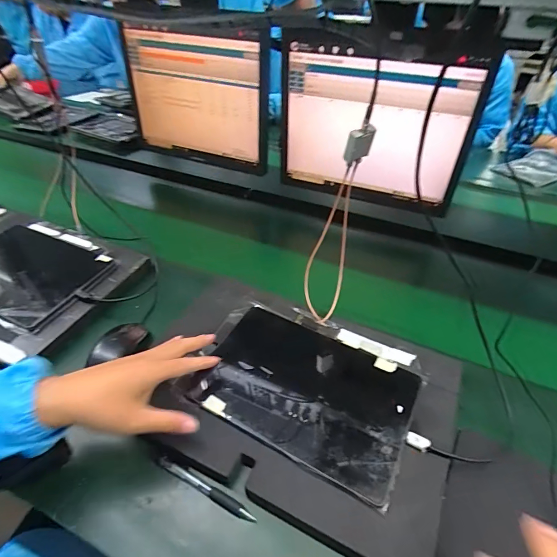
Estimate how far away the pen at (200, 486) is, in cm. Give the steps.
Edges: (158, 459), (256, 521)
Real size across the line of sight ≈ 12.5 cm
Size in the image = √((256 − 158)² + (521 − 459)²) = 116 px
Focal length ≈ 360 px
Distance from the camera = focal length × real size / size in the image = 360 × 12.5 / 116 = 38.8 cm
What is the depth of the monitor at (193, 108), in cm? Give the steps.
Edges: (196, 26), (196, 160)
Real size across the line of sight ≈ 30.9 cm
Size in the image = 160 − 26 = 134 px
Distance from the camera = focal length × real size / size in the image = 360 × 30.9 / 134 = 83.0 cm
